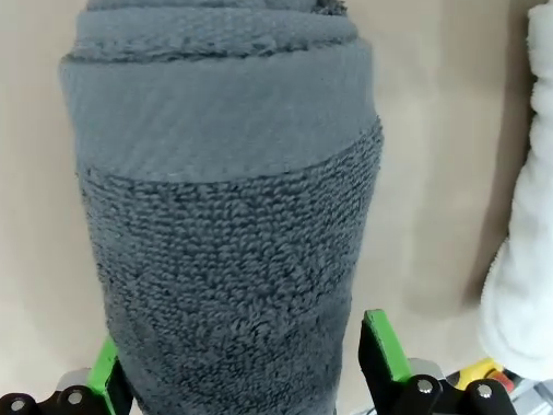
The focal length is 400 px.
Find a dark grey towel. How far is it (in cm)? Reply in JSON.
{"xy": [224, 219], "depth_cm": 7.4}
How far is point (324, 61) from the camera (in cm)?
6.6
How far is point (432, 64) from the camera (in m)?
0.151
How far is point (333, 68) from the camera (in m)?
0.067
